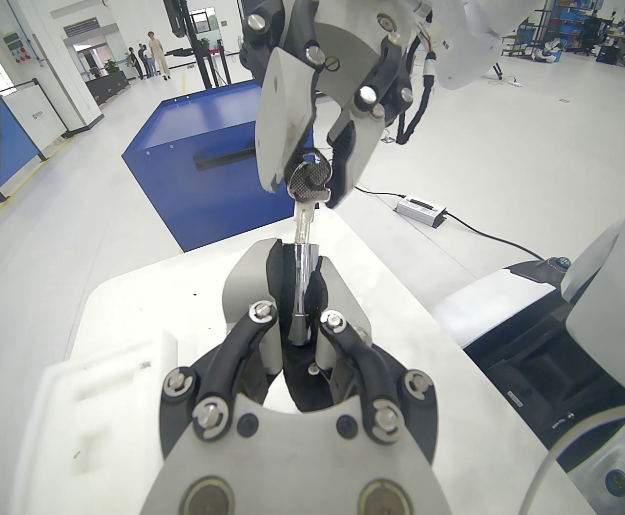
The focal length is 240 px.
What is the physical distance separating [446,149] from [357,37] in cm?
255.9

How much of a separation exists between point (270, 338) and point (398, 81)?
0.134m

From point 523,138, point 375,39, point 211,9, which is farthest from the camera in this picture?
point 211,9

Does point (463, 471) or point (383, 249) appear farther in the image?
point (383, 249)

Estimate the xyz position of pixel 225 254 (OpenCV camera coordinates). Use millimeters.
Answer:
(-166, -16, 531)

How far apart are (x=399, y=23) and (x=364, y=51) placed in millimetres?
27

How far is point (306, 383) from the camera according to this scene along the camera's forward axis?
0.106 m

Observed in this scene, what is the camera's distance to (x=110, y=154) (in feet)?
10.486

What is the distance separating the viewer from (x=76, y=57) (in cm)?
438.1

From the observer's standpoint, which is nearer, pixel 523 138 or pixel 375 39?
pixel 375 39

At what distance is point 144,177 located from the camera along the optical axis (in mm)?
494

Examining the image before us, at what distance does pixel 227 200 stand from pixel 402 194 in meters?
1.494

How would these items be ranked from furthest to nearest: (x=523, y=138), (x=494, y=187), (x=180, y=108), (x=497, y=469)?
1. (x=523, y=138)
2. (x=494, y=187)
3. (x=180, y=108)
4. (x=497, y=469)

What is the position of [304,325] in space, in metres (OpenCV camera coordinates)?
(0.003, 0.028, 0.103)

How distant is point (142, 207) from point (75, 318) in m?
1.118

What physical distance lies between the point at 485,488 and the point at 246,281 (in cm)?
33.7

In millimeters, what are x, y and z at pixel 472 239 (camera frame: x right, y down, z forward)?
(982, -126, 1289)

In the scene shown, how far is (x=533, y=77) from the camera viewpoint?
3.507 meters

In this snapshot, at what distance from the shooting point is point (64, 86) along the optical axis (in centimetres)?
379.1

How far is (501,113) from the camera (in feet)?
8.237

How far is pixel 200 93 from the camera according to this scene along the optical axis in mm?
891

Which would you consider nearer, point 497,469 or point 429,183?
point 497,469

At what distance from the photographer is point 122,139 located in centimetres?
368.0
